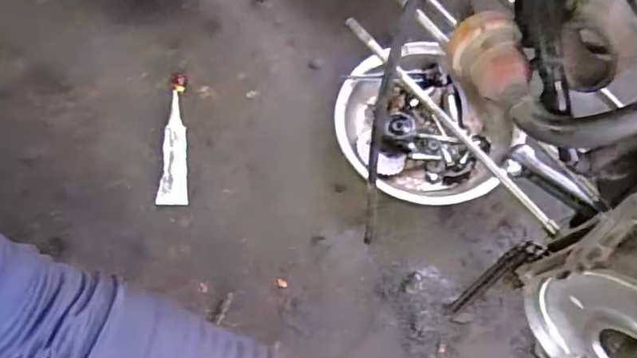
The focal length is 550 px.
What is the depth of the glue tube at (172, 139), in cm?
66.5
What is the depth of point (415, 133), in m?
0.626
